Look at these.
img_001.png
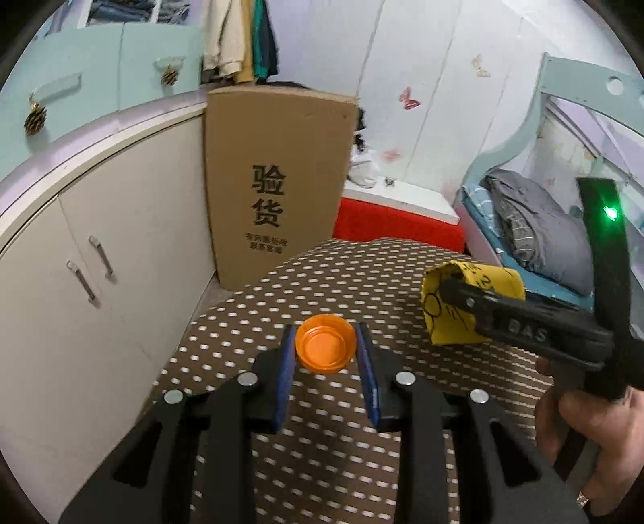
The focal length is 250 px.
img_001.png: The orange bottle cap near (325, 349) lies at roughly 0.113 meters from the camera.
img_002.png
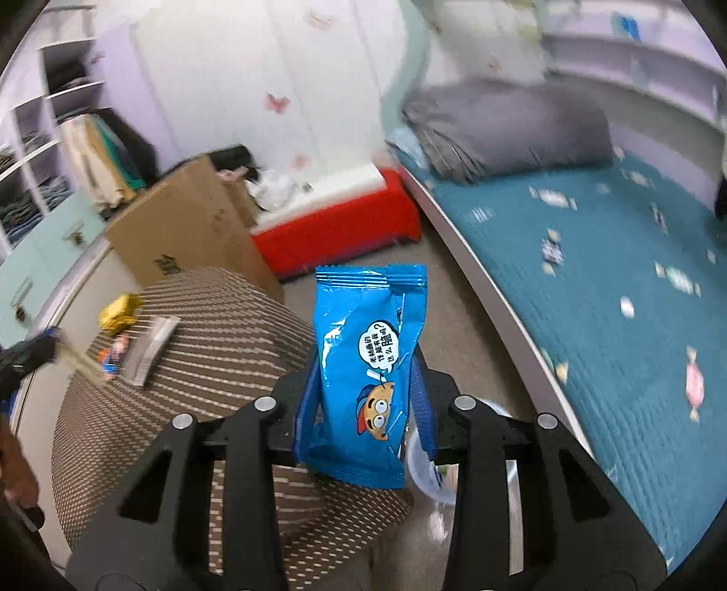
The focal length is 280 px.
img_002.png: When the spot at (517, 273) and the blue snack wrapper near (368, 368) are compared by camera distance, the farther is the spot at (517, 273).
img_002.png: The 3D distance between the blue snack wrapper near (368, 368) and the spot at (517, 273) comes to 0.594 meters.
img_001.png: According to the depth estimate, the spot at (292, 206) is 0.770 meters from the camera.
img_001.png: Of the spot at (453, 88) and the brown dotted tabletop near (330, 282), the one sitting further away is the spot at (453, 88).
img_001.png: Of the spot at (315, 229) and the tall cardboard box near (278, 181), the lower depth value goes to the tall cardboard box near (278, 181).
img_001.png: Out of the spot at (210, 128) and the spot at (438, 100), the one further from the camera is the spot at (438, 100).
